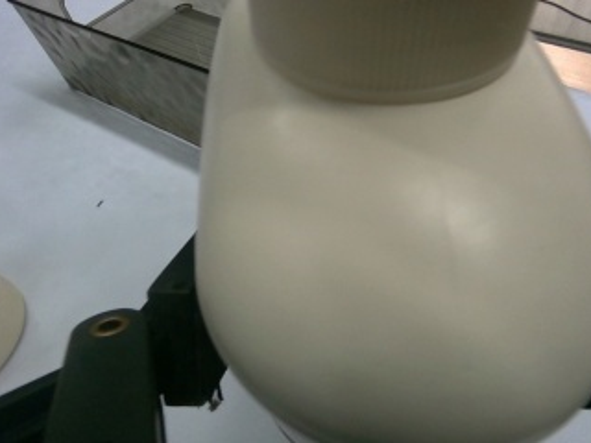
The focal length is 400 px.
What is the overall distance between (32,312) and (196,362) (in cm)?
21.0

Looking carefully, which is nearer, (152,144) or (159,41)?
(152,144)

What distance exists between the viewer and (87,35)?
27.0 centimetres

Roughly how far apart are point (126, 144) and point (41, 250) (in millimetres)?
95

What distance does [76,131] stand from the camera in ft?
1.063

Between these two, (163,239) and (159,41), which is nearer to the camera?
(163,239)

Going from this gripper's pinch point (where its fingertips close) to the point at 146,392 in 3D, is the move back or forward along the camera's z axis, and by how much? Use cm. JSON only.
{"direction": "back", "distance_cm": 5.5}

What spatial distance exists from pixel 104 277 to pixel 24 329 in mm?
47

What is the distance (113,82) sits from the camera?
30.0cm

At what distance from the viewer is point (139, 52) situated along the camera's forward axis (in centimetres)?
24.9

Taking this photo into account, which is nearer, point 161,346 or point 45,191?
point 161,346

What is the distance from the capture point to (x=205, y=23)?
1.307 feet

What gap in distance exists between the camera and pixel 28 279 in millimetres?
252

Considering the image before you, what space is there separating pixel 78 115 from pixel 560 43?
5.359ft

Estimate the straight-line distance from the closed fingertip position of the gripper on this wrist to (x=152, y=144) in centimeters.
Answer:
24.2

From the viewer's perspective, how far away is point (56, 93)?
35.4cm

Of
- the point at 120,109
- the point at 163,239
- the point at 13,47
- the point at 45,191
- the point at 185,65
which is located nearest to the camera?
the point at 185,65

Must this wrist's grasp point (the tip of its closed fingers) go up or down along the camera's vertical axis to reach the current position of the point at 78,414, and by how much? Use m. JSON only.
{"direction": "down", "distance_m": 0.018}

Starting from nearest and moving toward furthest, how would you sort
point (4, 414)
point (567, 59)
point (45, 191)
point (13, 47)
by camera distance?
1. point (4, 414)
2. point (45, 191)
3. point (567, 59)
4. point (13, 47)

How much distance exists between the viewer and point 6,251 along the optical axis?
0.869 feet

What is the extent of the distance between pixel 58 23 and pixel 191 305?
287 mm

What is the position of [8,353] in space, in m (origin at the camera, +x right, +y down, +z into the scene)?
(-0.150, 0.069, 0.222)

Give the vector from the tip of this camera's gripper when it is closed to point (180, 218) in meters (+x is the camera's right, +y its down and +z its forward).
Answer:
(-0.092, -0.008, 0.156)

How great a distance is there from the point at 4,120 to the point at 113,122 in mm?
91

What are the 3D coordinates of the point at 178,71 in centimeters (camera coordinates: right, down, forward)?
(-6.8, -8.8, 23.9)

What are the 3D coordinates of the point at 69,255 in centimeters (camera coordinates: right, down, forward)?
(-14.0, 2.1, 25.9)

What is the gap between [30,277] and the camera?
0.253 meters
